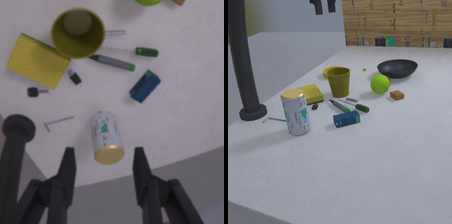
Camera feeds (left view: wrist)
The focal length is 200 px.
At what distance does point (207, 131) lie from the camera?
2.060ft

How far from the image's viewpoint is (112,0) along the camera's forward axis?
338 mm

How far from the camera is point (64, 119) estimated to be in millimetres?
491

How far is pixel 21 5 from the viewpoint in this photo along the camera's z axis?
31.1 centimetres

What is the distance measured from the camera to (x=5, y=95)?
425 millimetres

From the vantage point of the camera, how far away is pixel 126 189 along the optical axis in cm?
257.7

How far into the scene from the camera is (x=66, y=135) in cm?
53.3

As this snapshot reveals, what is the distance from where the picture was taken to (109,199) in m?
2.69

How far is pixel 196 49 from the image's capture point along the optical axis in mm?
430

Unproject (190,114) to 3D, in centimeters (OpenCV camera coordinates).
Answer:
(23.0, 1.0, 56.3)

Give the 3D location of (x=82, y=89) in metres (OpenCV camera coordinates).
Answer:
(-0.068, -0.050, 0.452)
